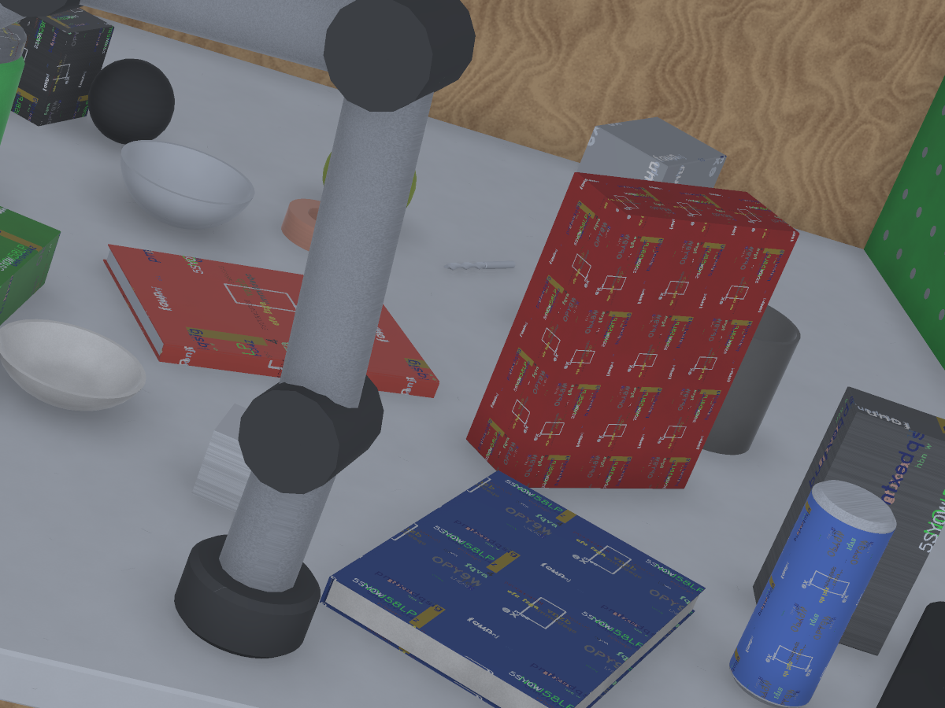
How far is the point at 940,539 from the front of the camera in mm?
1734

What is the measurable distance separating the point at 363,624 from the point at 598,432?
0.298 m

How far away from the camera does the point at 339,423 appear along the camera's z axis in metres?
1.206

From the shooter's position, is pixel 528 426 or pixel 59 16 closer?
pixel 528 426

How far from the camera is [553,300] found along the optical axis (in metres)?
1.530

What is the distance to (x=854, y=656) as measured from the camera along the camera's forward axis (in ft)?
4.970

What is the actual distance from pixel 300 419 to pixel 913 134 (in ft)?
3.901

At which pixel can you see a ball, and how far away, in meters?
(131, 101), 1.811 meters

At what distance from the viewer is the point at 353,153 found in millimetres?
1166

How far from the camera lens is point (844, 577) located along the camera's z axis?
1377 mm

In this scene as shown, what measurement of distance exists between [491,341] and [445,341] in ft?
0.149

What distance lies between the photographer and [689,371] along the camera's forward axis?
1587 mm

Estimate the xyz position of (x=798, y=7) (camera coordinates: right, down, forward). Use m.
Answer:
(0.299, -0.318, 2.183)

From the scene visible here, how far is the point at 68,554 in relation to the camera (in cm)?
128.7

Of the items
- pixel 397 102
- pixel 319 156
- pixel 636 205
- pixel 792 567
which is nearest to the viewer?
pixel 397 102

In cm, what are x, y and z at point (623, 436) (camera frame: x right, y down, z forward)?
(10.1, 5.5, 158.6)

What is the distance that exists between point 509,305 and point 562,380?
32.1 centimetres

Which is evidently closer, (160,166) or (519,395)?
(519,395)
